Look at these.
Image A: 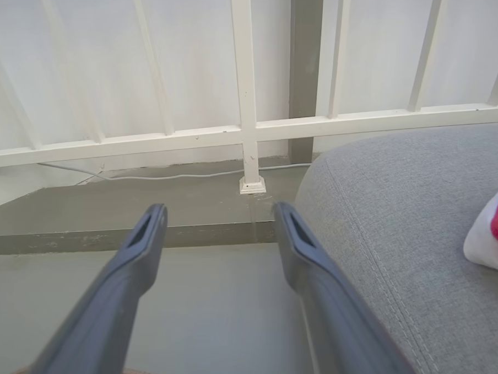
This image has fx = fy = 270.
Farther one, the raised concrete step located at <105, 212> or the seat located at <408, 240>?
The raised concrete step, it's more distant.
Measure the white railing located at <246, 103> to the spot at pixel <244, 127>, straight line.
About 60 mm apart.
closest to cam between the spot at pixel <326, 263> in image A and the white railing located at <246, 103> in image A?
Looks like the spot at pixel <326, 263> in image A.
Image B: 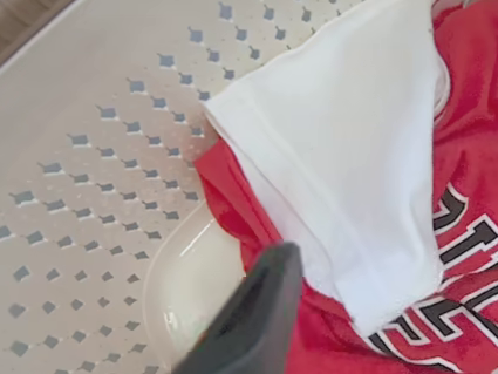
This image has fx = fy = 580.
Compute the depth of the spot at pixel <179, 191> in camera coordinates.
About 254 mm.
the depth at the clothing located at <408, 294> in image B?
Estimated at 175 mm.
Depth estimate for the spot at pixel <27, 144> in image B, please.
It's 189 mm away.
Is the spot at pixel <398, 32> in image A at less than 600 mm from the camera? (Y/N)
N
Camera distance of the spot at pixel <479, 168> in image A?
Depth: 296 mm.
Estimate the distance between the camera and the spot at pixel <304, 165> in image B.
195 mm.
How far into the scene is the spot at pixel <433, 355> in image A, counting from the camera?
183 mm from the camera.
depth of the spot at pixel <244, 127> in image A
About 659 mm from the camera.
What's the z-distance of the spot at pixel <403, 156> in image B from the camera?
181 mm from the camera.
